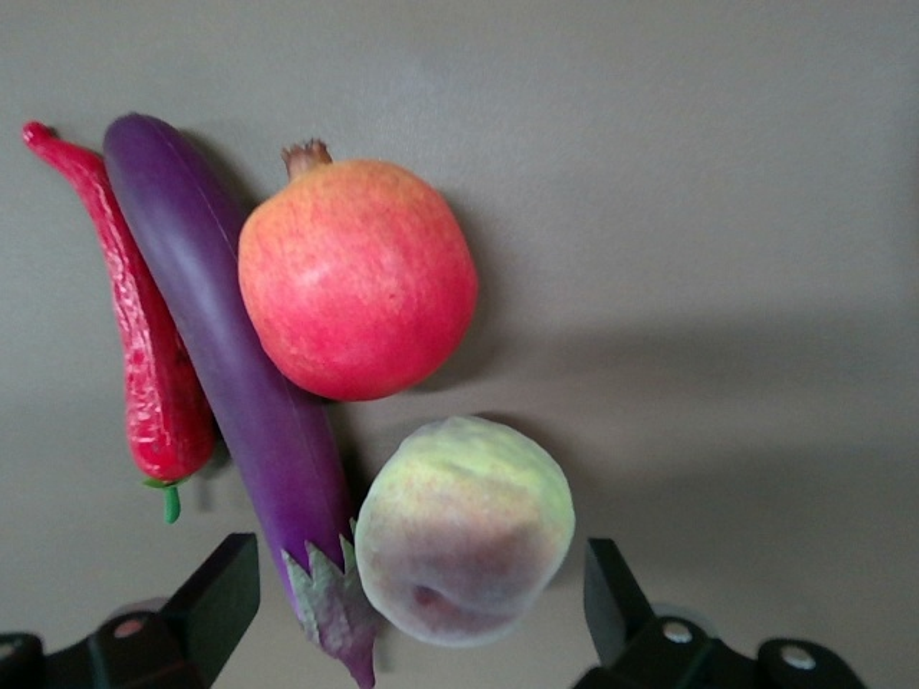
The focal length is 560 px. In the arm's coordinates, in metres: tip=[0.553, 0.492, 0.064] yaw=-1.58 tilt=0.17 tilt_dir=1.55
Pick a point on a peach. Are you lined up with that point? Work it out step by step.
Peach: at (463, 528)
Going straight down, the gripper lands at: (428, 544)
Gap right in the image ≈ 0.010 m
Gap up in the image ≈ 0.005 m
Image right, in the arm's axes = (cos(yaw), sin(yaw)) = (cos(-1.58), sin(-1.58)) = (-0.009, -1.000)
Image up, in the arm's axes = (-sin(yaw), cos(yaw)) = (1.000, -0.009)
Move = gap right * image right + gap up * image up = 0.010 * (-0.009, -1.000) + 0.005 * (1.000, -0.009) = (0.005, -0.010) m
Target = tip + move = (0.553, 0.492) + (0.005, -0.010) = (0.558, 0.482) m
Distance to move = sqrt(0.005^2 + (-0.010)^2) = 0.011 m
Lined up (within 0.02 m)? 0.011 < 0.02, so yes
